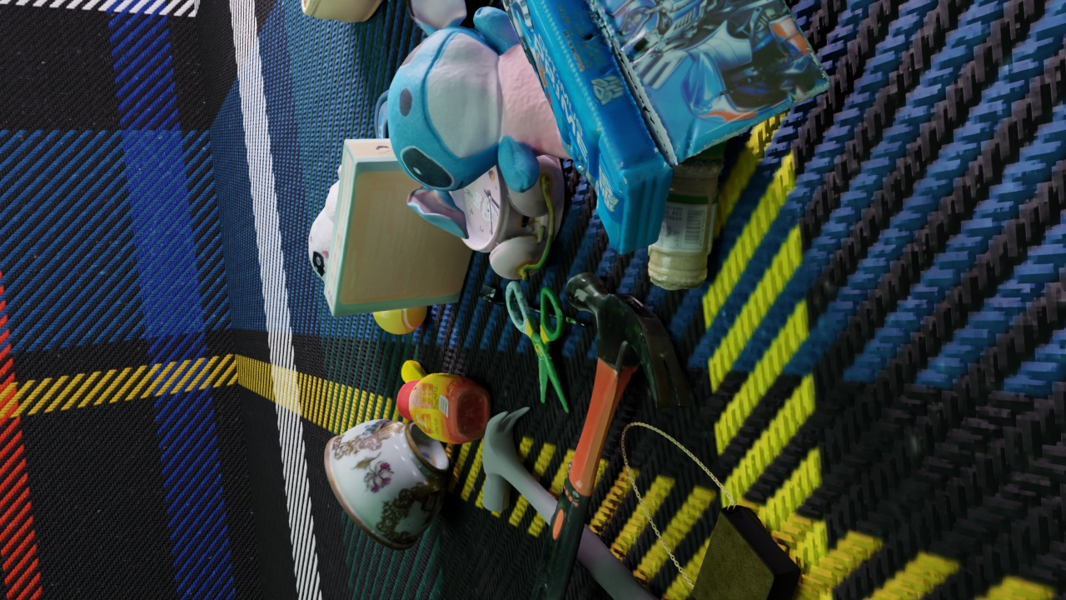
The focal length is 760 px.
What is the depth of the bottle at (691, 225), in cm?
47.2
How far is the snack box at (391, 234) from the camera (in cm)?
75.8
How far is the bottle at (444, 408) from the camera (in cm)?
83.5
